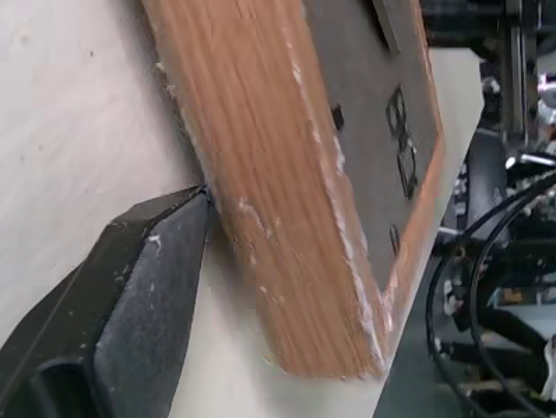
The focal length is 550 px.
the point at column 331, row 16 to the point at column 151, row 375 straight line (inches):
3.1
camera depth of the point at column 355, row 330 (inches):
4.5
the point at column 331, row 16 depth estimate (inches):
4.5
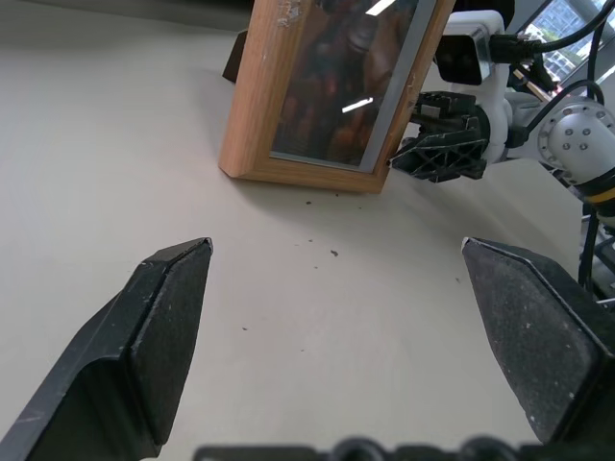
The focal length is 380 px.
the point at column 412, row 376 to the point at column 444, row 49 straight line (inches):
9.3
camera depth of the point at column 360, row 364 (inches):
7.3
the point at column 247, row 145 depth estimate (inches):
8.5
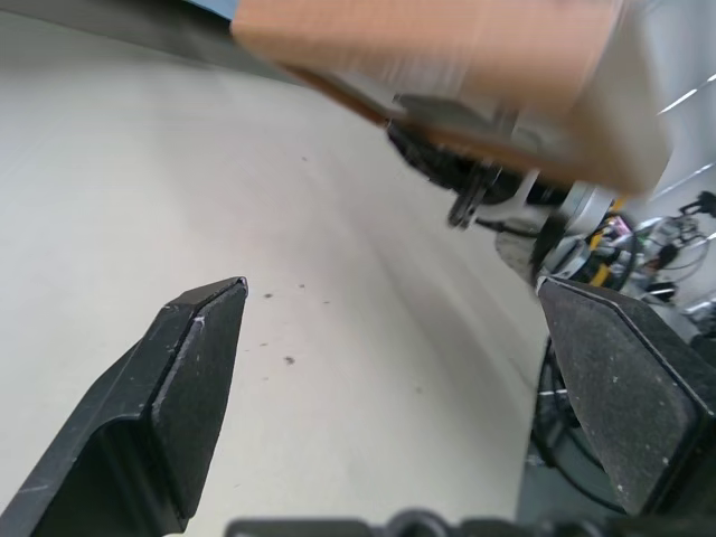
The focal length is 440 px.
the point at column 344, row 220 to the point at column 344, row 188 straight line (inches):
1.8
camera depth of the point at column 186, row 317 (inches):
3.0
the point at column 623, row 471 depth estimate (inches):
2.8
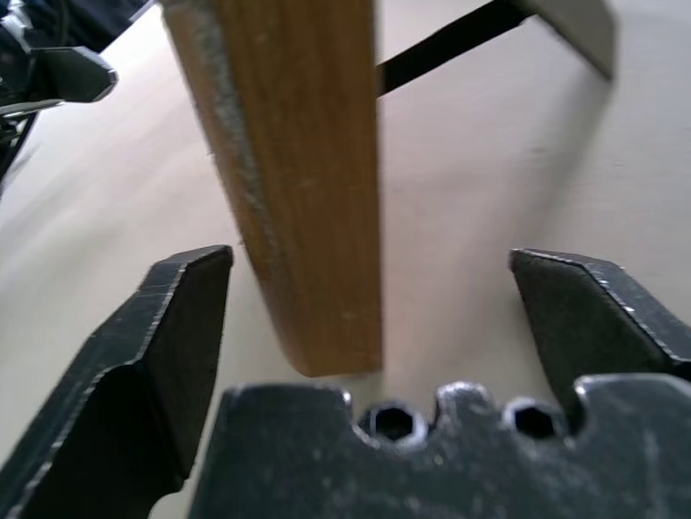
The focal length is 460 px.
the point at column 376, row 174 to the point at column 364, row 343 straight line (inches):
1.7
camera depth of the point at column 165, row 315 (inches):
2.6
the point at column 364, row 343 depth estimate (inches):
4.1
